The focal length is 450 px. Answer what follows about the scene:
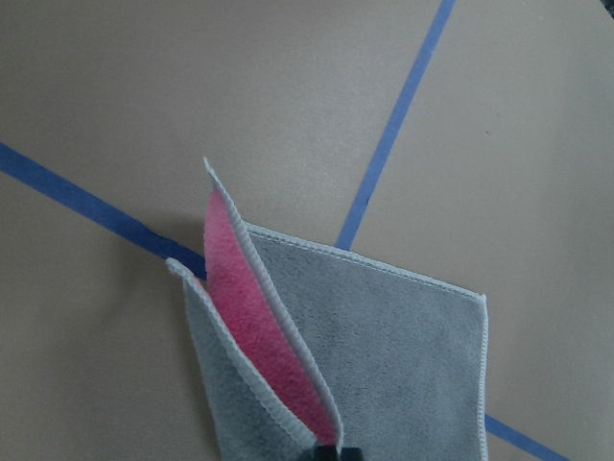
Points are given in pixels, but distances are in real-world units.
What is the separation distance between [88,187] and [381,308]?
169mm

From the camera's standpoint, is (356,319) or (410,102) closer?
(356,319)

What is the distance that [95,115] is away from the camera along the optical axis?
20.3cm

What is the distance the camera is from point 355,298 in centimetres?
25.5

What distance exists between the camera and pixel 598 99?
15.79 inches

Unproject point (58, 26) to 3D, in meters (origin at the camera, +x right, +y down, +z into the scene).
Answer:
(-0.112, -0.092, 0.199)

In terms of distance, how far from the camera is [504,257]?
326 mm

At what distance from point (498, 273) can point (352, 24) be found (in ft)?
0.651

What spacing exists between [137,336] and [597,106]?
1.390 ft

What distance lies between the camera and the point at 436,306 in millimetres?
288

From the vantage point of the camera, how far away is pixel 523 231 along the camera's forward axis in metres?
0.338

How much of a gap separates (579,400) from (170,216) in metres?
0.348

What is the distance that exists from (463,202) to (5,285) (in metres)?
0.270

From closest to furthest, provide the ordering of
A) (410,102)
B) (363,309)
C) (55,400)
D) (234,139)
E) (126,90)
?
(55,400), (126,90), (234,139), (363,309), (410,102)

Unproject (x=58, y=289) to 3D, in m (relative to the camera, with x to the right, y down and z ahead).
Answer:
(-0.106, 0.024, 0.189)

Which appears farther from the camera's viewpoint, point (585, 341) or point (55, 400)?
point (585, 341)

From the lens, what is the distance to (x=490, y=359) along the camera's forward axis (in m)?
0.312

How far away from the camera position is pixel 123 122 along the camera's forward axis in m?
0.209

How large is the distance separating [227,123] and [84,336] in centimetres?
12.3

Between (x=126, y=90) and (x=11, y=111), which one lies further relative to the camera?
(x=126, y=90)

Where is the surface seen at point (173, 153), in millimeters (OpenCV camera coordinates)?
(-65, -39, 217)

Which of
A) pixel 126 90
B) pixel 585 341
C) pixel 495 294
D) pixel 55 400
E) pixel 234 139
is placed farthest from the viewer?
pixel 585 341

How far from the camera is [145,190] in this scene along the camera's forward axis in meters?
0.209
